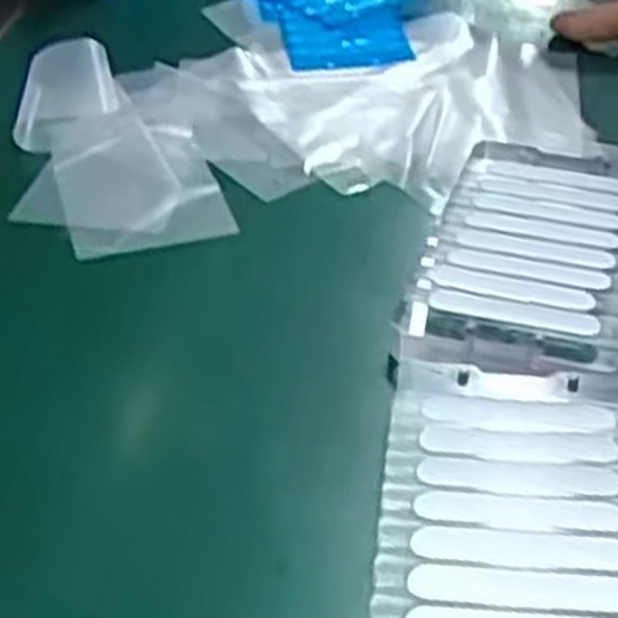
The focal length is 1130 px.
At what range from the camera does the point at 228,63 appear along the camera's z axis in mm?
486

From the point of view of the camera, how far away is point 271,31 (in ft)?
1.71

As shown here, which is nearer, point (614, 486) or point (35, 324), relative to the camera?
point (614, 486)

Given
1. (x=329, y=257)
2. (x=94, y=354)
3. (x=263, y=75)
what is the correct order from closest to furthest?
1. (x=94, y=354)
2. (x=329, y=257)
3. (x=263, y=75)

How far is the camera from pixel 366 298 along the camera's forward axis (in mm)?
363

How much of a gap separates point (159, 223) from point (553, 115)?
0.17m

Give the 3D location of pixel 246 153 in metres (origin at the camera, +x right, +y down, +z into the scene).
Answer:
(-0.023, -0.059, 0.435)

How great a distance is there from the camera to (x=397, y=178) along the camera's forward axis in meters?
0.42

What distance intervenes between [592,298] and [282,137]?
0.15 metres

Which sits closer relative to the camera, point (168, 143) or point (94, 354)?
point (94, 354)

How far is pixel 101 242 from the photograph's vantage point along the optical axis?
15.34 inches

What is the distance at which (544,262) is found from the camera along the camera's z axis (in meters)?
0.35

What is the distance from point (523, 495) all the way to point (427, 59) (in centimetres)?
26.9

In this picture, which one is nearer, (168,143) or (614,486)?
(614,486)

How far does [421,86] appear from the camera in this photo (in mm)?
475

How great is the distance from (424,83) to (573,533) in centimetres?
25.8

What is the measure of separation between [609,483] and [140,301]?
0.16 meters

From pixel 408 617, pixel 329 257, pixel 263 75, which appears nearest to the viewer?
pixel 408 617

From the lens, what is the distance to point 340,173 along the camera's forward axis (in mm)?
421

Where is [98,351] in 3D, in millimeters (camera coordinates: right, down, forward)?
(-63, 13, 343)

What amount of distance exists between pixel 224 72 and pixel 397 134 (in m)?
0.09

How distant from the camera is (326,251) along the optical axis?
0.38 metres

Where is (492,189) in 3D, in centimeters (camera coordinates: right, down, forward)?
(6.3, -4.1, 39.0)
